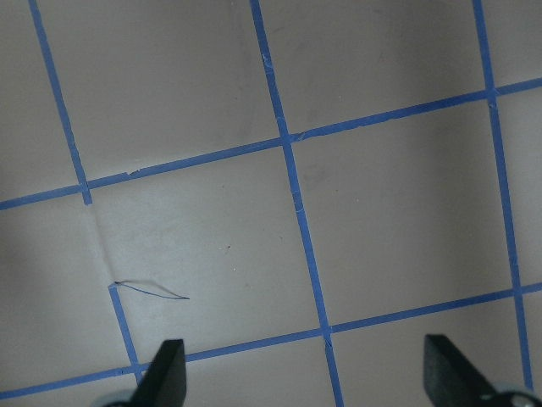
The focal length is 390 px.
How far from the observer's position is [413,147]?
17.96 inches

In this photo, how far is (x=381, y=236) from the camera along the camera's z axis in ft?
1.551

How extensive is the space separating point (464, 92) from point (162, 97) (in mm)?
344

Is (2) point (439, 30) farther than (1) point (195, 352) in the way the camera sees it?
No

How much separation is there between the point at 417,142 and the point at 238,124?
8.20 inches

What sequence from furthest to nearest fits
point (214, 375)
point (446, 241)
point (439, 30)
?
point (214, 375) > point (446, 241) > point (439, 30)

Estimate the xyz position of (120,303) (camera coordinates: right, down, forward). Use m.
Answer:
(-0.190, 0.124, 0.491)

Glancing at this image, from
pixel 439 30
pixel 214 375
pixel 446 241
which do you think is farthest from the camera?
pixel 214 375

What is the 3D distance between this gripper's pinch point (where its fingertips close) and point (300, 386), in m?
0.388

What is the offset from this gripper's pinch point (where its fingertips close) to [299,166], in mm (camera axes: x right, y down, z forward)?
(19, -101, 302)

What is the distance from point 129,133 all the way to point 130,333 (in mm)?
249

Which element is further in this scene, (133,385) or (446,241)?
(133,385)

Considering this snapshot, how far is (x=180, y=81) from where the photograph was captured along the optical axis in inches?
17.67

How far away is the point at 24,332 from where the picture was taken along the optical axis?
0.499 metres

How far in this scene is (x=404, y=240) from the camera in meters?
0.473

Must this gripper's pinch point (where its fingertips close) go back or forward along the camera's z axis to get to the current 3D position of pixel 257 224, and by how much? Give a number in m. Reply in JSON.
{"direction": "forward", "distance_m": 0.313}

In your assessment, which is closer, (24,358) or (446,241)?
(446,241)

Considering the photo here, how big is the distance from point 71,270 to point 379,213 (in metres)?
0.382

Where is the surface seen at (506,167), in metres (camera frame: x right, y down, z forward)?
(0.272, -0.042, 0.458)

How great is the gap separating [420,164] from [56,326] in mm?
490

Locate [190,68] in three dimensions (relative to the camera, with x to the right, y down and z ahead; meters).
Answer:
(-0.094, -0.153, 0.446)

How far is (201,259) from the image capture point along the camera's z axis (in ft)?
1.578

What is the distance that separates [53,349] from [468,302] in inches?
20.70

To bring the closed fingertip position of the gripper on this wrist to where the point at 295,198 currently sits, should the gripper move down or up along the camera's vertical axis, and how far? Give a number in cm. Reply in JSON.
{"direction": "up", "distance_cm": 6.3}

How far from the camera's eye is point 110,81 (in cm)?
45.0

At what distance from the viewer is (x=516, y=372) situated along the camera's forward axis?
19.55 inches

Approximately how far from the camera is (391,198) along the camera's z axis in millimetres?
466
